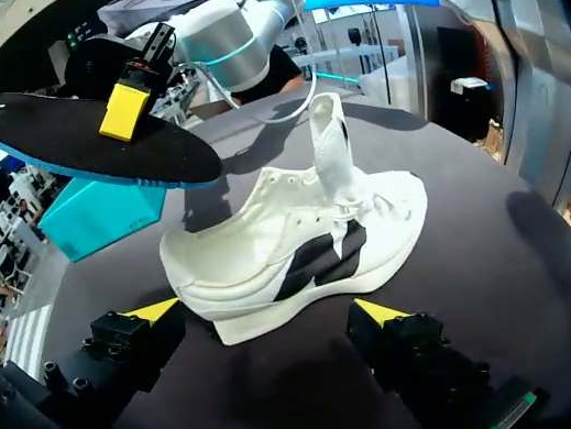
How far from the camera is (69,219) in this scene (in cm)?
32.9

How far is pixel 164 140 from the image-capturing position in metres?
0.13

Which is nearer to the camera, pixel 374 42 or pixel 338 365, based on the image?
pixel 338 365

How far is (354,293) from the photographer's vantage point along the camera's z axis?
21.9 cm

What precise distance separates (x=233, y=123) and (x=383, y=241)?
695mm

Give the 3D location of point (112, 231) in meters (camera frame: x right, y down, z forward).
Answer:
(-0.358, 0.036, 0.387)

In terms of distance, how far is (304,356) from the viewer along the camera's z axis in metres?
0.18

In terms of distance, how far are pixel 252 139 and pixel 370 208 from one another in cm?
46.0

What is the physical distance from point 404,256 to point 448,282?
6.0cm

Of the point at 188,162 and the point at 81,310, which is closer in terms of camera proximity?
the point at 188,162

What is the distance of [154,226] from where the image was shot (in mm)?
406

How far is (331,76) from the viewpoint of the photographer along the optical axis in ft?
13.95

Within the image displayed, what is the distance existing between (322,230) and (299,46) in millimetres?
5350

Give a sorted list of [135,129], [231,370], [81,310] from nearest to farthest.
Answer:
[135,129] → [231,370] → [81,310]

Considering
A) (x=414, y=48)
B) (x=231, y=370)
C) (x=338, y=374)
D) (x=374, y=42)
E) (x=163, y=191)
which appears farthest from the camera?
(x=374, y=42)

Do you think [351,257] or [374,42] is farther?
[374,42]

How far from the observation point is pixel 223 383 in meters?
0.18

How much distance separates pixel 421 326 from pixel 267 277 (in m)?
0.12

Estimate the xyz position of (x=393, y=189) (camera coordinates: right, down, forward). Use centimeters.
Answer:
(11.7, -2.6, 23.2)

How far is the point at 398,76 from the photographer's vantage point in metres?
1.52

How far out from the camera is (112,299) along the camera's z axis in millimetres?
282

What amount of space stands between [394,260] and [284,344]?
5.35 inches

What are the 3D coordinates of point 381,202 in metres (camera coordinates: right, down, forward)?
(0.095, -0.011, 0.217)
